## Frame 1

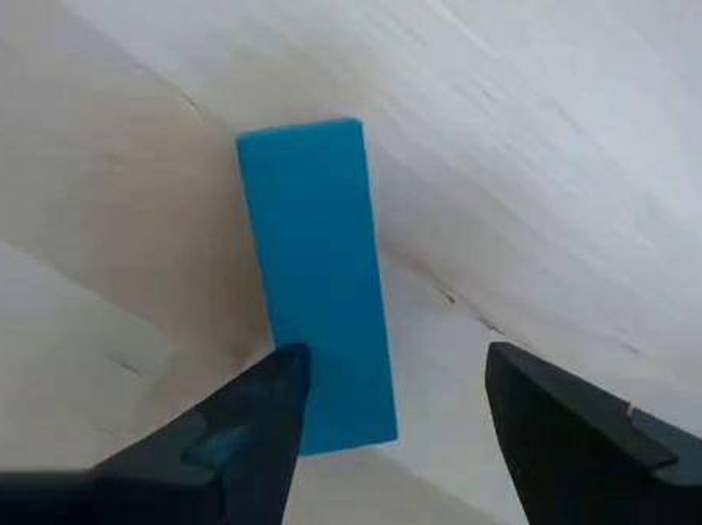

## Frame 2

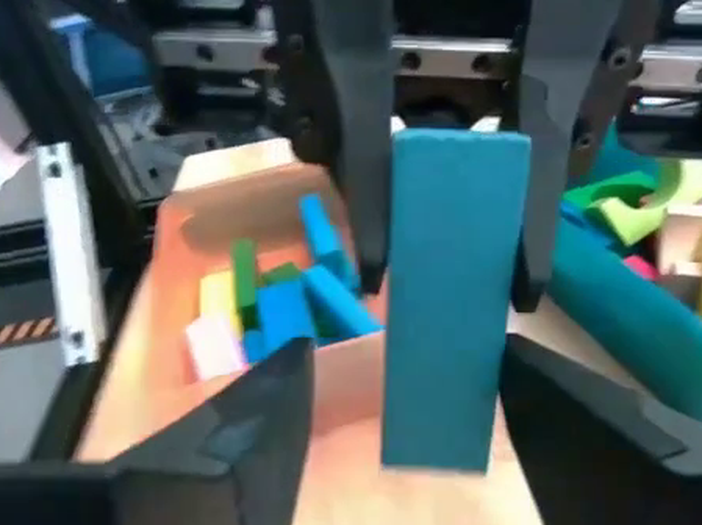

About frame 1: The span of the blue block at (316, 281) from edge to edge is 22 mm.
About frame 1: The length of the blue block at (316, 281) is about 66 mm.
